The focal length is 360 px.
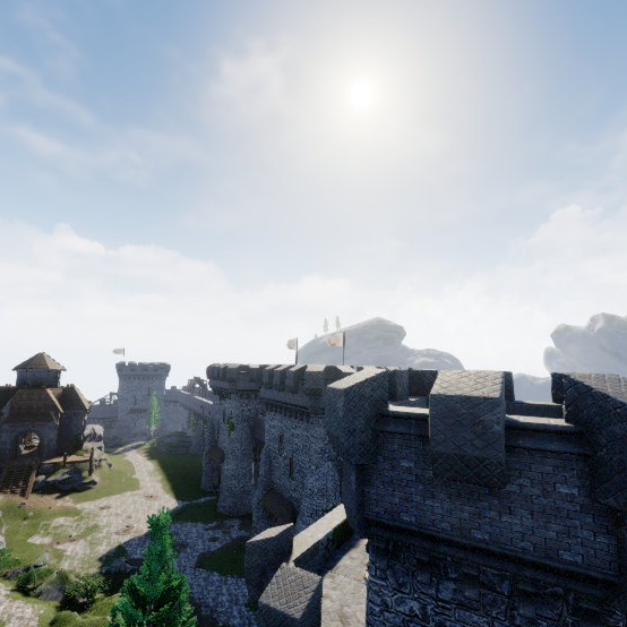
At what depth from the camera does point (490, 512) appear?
7438 mm

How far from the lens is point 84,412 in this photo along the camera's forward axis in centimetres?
5138

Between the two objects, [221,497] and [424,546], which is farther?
[221,497]

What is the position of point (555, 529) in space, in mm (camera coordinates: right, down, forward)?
(4561, 4133, 6897)

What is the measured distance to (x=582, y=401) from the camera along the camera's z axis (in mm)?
7029

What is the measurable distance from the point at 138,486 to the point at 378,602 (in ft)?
164

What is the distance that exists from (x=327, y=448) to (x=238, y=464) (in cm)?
1968

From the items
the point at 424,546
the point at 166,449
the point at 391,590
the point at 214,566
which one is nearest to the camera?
the point at 424,546

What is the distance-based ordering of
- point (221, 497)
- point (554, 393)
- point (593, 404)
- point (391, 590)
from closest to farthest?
1. point (593, 404)
2. point (391, 590)
3. point (554, 393)
4. point (221, 497)

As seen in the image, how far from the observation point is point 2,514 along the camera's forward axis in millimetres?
34970

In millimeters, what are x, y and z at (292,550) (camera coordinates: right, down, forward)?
(-807, 8964, 13111)

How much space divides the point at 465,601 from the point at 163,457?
6674 cm

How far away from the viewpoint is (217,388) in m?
48.4

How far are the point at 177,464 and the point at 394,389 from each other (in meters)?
59.8

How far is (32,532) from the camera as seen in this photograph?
33597 mm

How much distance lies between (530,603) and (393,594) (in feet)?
9.67

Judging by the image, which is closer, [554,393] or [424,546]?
[424,546]

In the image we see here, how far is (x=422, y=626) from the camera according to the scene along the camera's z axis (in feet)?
26.7

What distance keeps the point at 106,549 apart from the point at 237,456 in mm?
15261

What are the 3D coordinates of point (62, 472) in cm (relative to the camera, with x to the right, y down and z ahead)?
(-3146, 2017, 4291)

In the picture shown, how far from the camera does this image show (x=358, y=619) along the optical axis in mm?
11111

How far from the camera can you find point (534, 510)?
23.3ft

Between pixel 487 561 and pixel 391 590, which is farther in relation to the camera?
pixel 391 590
